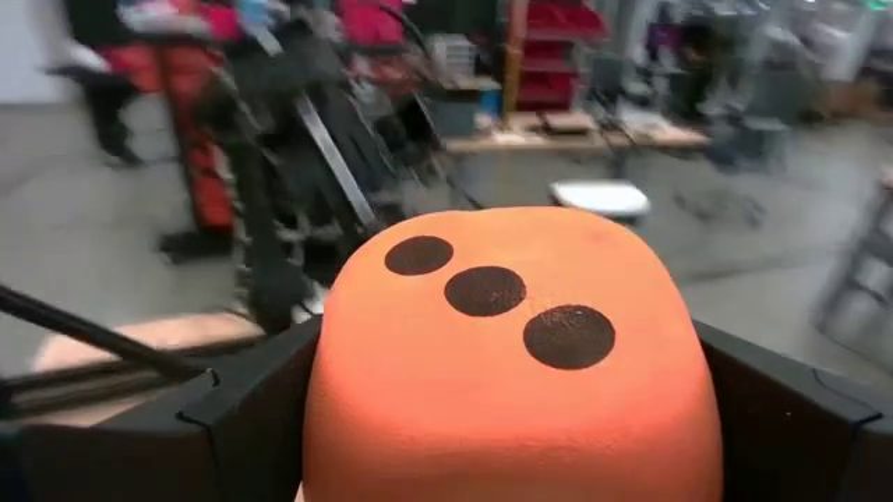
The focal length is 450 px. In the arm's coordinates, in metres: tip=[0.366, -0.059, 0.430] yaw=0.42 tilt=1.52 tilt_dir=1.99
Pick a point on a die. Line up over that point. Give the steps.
Die: at (509, 347)
Where the gripper would land: (491, 330)
Error right in the picture ≈ 0.000 m
Error up in the picture ≈ -0.030 m
Picture right, in the arm's axes = (cos(yaw), sin(yaw)) = (cos(0.42), sin(0.42)) = (0.913, 0.408)
Picture up, in the arm's axes = (-sin(yaw), cos(yaw)) = (-0.408, 0.913)
Move = error right · picture right + error up · picture up = 0.000 · (0.913, 0.408) + (-0.030) · (-0.408, 0.913) = (0.012, -0.027) m
New position = tip + move = (0.366, -0.059) + (0.012, -0.027) = (0.378, -0.086) m
Distance to move = √(0.012² + (-0.027)²) = 0.030 m
Lined up to begin with (within 0.02 m)? 0.030 ≥ 0.02, so no
